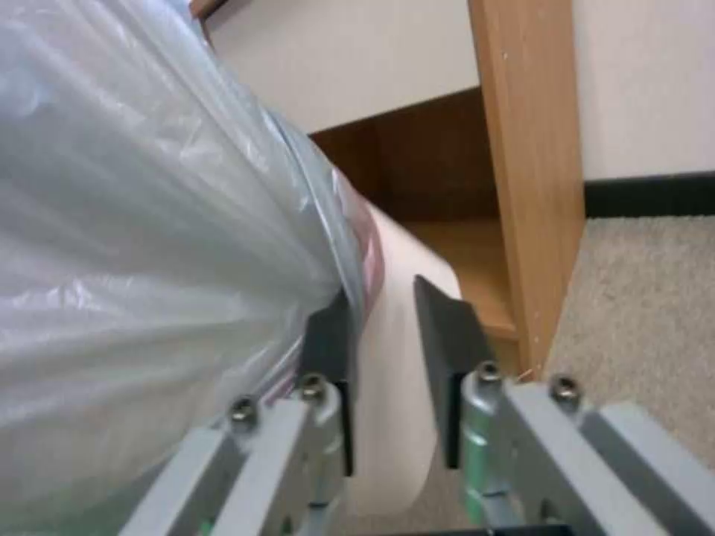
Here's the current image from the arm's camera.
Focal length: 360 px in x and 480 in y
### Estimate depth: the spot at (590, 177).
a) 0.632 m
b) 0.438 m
a

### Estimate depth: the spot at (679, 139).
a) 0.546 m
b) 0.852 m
a

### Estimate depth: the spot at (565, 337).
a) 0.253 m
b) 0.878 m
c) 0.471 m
c

